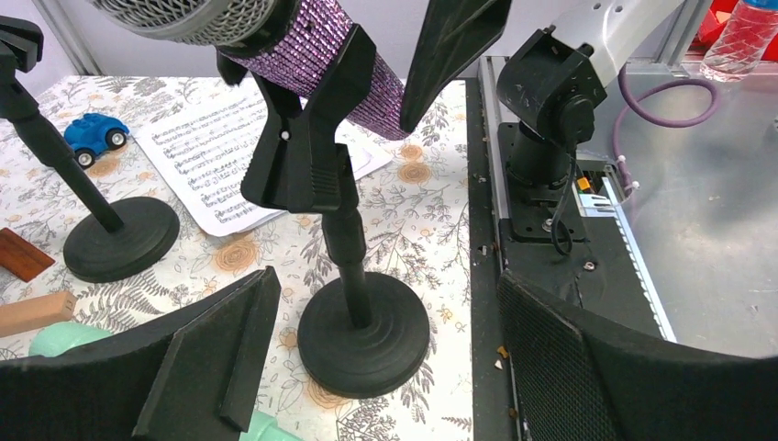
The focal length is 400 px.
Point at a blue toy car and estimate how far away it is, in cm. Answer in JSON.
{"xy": [95, 133], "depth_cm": 51.5}
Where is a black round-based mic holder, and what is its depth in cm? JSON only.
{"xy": [106, 256], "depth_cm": 38.2}
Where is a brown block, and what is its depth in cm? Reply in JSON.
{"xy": [25, 261], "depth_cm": 39.4}
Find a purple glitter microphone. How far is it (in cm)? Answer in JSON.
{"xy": [279, 36], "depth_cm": 12.9}
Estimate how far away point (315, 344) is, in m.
0.315
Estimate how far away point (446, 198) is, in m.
0.443
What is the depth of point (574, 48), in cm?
33.5
